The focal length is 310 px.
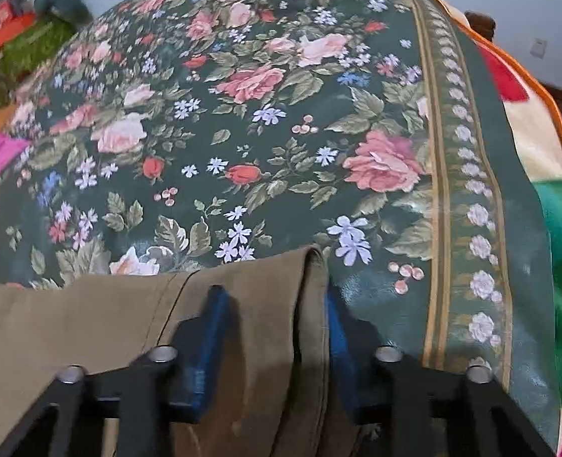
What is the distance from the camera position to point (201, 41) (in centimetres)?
36.7

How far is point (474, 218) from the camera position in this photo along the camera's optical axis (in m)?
0.131

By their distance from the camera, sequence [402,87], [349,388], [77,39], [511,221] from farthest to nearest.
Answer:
[77,39]
[402,87]
[511,221]
[349,388]

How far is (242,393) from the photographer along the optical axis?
90 millimetres

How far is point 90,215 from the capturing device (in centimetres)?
16.7

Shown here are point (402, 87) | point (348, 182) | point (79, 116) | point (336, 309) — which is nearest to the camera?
point (336, 309)

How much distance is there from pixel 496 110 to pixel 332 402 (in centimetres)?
21.1

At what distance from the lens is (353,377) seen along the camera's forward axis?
2.85 inches

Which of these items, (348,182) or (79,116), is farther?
(79,116)

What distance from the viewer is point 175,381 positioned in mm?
71

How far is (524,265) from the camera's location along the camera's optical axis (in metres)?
0.109

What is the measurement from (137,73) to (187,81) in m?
0.180

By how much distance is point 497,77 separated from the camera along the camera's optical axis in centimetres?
18.4

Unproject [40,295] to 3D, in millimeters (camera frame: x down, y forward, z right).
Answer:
(39, 134, -136)

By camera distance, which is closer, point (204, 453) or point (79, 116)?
point (204, 453)

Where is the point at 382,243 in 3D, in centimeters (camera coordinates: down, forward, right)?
(0.7, 13.9, 4.7)

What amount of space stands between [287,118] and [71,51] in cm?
51.9

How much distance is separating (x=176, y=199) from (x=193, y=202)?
0.037 ft

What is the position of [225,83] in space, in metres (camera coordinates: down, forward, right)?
(-0.141, 0.275, -0.053)

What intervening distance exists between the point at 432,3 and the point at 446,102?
220mm

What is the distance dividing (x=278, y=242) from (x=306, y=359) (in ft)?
0.245

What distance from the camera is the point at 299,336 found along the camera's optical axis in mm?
98

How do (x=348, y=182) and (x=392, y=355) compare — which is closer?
(x=392, y=355)
